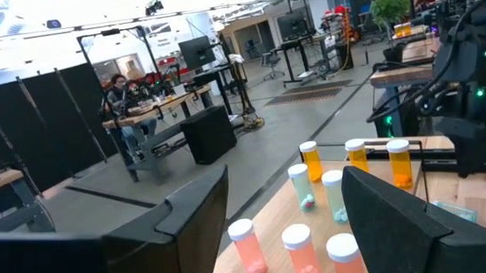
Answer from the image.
<question>From the camera's view, the space between the pink-red medicine bottle at [240, 229] and the pink medicine bottle at [342, 247] lies on which side of the pink medicine bottle at [342, 247], right or left?</question>
<answer>Left</answer>
<question>Sweeping your eyes right to left across the picture, which one do you see second, the pink-red medicine bottle at [240, 229] or the pink medicine bottle at [342, 247]?</question>
<answer>The pink-red medicine bottle</answer>
